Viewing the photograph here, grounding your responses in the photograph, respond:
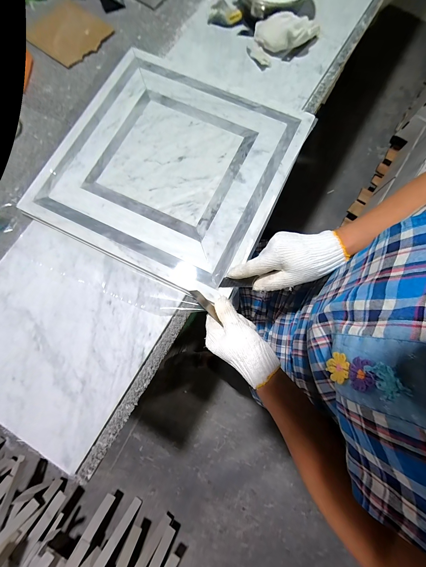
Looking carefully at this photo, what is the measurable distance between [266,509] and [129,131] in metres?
1.506

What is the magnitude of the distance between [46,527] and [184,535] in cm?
55.8

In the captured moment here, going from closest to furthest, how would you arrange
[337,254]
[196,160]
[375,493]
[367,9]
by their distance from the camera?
1. [375,493]
2. [337,254]
3. [196,160]
4. [367,9]

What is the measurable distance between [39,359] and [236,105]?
57.2cm

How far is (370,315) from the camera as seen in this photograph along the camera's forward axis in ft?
0.615

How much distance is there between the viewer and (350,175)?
1379 millimetres

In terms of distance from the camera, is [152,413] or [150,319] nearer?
[150,319]

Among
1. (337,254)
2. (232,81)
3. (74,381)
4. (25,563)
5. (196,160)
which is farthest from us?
(25,563)

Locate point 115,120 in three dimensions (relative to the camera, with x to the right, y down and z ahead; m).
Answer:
(-0.187, -0.314, 0.430)

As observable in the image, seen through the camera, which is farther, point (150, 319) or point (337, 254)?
point (150, 319)

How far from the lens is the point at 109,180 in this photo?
1.307 feet

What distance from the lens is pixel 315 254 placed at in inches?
11.40

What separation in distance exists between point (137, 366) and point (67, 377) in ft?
0.360

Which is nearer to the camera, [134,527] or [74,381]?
[74,381]

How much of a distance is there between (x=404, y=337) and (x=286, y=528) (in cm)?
135.2

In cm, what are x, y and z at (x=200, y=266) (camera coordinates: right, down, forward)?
(-2.1, -2.9, 36.4)

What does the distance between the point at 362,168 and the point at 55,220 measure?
1676 mm

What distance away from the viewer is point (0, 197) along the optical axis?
0.419 metres

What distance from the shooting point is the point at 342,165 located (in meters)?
1.385

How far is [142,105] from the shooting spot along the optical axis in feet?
1.436

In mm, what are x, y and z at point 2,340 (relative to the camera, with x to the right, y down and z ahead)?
(-342, 92, 363)

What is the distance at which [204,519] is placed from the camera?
1004 millimetres

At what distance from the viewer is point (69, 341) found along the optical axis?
0.355m
